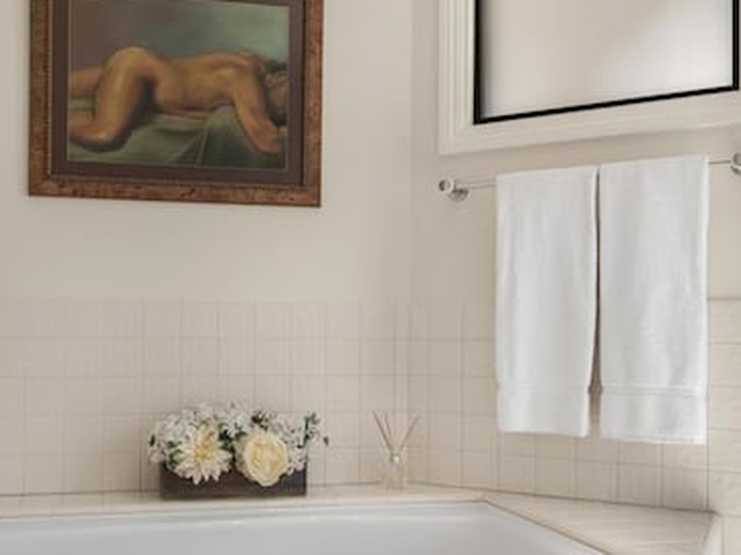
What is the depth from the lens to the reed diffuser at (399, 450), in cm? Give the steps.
Edges: (408, 416), (401, 489)
True size across the view ≈ 23.5 cm
Apparent size = √((408 − 401)² + (489 − 416)²) = 73 px
Focal length ≈ 810 px
Distance from the camera = focal length × true size / apparent size = 810 × 23.5 / 73 = 260.8 cm
